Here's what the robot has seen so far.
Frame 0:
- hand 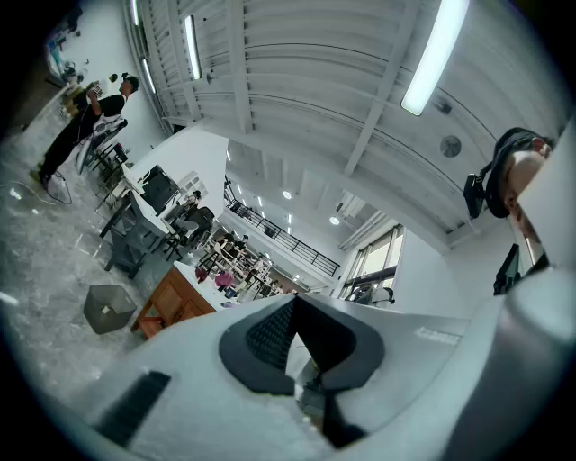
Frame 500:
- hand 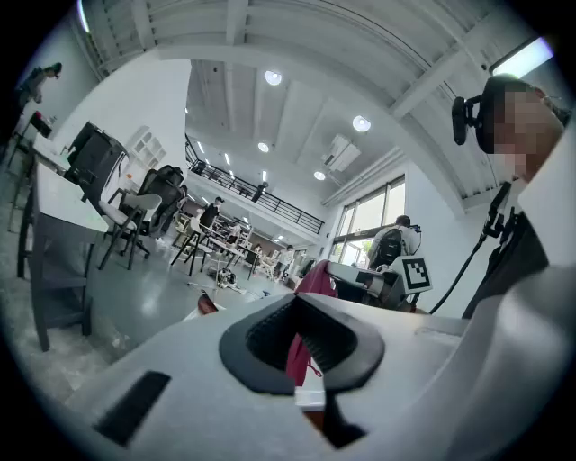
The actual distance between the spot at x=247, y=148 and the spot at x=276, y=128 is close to 1.79 m.
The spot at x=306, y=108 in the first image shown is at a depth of 1.44 m.
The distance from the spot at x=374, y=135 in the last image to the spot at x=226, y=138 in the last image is 6.31 m.
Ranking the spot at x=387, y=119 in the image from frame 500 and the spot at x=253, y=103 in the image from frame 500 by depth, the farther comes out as the spot at x=253, y=103 in the image from frame 500.
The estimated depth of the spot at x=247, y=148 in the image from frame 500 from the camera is 5.88 m.
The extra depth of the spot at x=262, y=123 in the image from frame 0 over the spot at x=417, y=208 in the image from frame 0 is 0.46 m.
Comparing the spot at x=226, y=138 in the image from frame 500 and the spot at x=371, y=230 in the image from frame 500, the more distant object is the spot at x=226, y=138 in the image from frame 500.
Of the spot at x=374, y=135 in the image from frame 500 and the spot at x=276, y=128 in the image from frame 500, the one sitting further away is the spot at x=276, y=128 in the image from frame 500.
